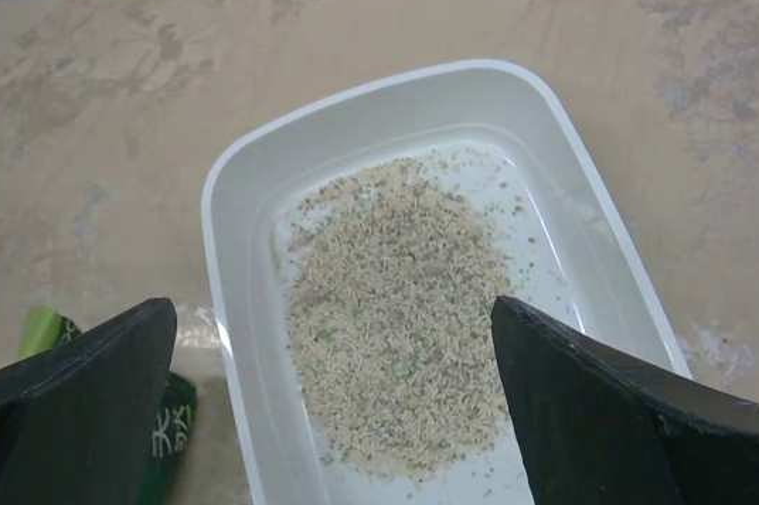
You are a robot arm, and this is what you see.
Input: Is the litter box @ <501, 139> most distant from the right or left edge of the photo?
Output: left
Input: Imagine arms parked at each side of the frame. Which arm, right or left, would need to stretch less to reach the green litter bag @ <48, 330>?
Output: left
